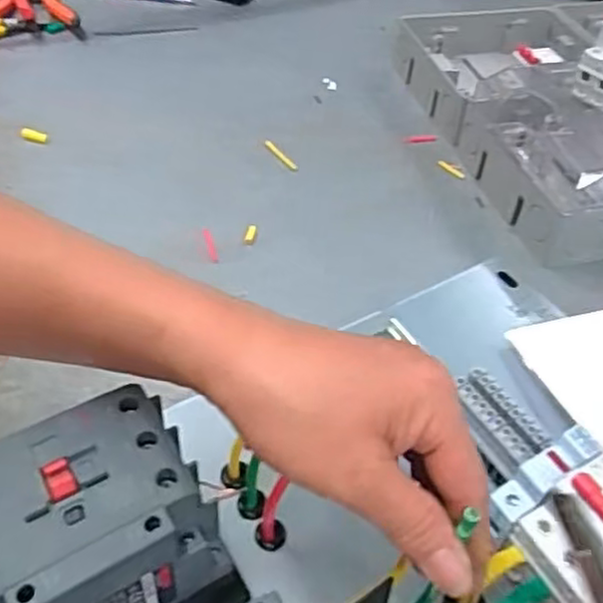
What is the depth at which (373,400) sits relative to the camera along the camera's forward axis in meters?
0.290

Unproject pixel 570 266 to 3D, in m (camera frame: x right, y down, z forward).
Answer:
(0.224, -0.029, 0.580)

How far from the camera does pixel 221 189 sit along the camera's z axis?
641mm

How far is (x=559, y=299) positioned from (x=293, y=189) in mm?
249

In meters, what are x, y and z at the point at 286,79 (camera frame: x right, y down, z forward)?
(-0.017, -0.243, 0.750)

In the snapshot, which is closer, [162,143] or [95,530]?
[95,530]

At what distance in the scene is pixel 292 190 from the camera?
0.637m

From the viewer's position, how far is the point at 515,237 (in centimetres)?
60.4

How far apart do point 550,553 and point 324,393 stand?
0.521 feet

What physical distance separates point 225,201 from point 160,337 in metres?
0.364

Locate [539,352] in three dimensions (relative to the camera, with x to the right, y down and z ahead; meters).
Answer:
(0.169, 0.035, 0.504)

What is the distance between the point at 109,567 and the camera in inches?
10.95

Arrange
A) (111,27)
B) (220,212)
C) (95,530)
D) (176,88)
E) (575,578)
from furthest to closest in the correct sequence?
1. (111,27)
2. (176,88)
3. (220,212)
4. (575,578)
5. (95,530)

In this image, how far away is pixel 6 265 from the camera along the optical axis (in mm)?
280

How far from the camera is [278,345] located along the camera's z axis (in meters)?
0.290

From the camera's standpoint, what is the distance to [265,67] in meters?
0.761

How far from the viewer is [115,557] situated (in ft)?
0.920

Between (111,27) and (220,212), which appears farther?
(111,27)

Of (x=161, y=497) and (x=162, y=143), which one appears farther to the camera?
(x=162, y=143)

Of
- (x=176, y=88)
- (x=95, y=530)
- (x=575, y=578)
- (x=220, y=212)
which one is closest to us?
(x=95, y=530)

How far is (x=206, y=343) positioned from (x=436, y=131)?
0.508 meters

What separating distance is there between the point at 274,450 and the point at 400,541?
65 millimetres

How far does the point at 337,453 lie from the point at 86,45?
2.170 ft
